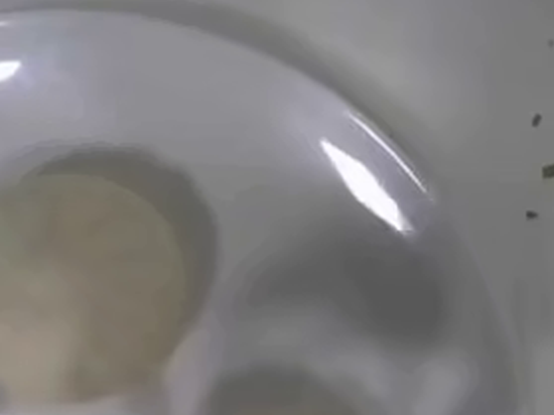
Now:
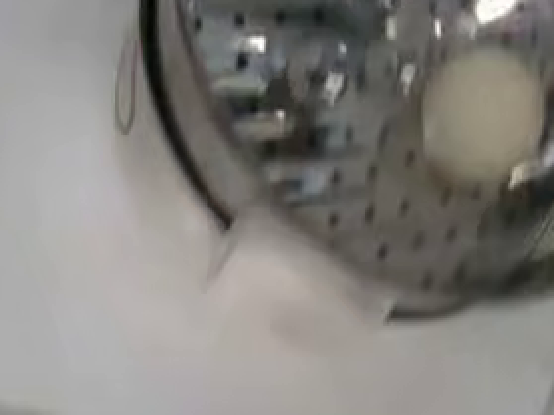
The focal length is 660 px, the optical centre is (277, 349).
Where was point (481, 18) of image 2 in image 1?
out of view
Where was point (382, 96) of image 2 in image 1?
out of view
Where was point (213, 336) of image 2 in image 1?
out of view
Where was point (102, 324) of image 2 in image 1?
out of view
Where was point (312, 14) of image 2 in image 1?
out of view
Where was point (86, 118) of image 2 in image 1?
out of view
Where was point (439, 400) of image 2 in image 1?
out of view
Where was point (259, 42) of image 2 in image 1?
out of view
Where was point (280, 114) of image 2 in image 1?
out of view
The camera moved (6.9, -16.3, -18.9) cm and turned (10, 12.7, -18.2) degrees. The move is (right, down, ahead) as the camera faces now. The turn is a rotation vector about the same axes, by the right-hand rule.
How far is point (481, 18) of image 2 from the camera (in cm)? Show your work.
Match in image 1: out of view, so can't triangulate
Estimated depth ≈ 40.6 cm
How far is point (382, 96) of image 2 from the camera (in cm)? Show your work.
Match in image 1: out of view, so can't triangulate
Estimated depth ≈ 37.9 cm
